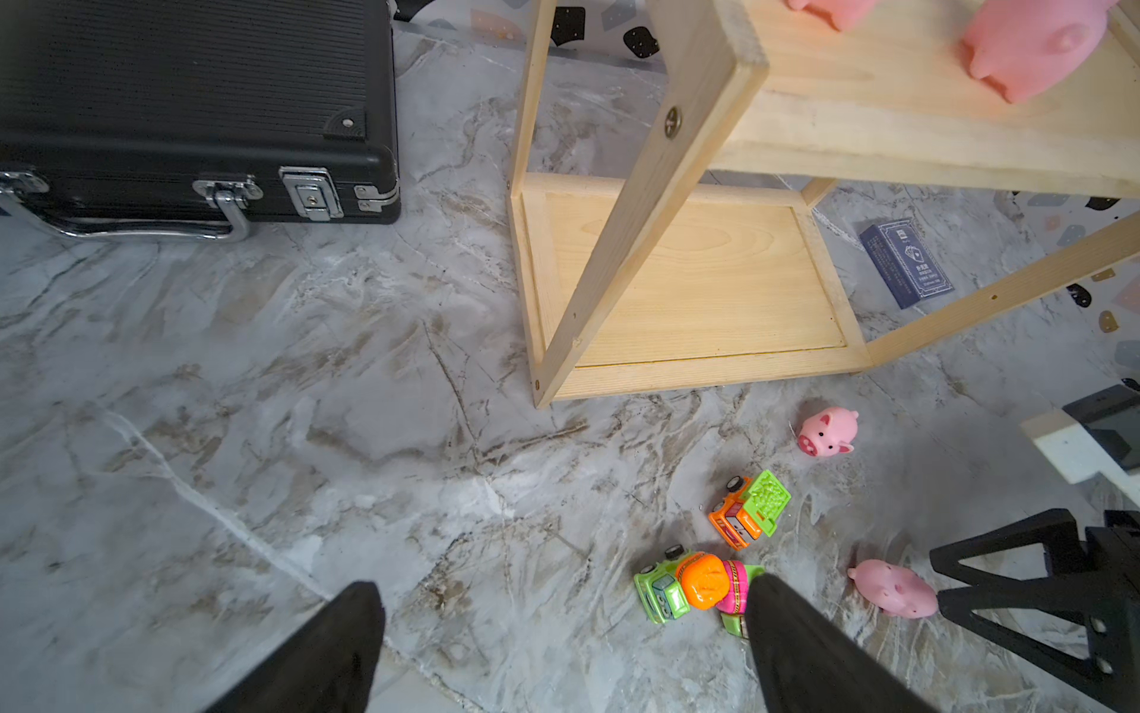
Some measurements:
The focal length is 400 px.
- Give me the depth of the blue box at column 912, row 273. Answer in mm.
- 410 mm
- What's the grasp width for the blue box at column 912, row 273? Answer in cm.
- 5.7 cm
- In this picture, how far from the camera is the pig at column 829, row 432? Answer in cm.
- 31.1 cm
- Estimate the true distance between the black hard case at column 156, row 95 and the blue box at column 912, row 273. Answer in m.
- 0.622 m
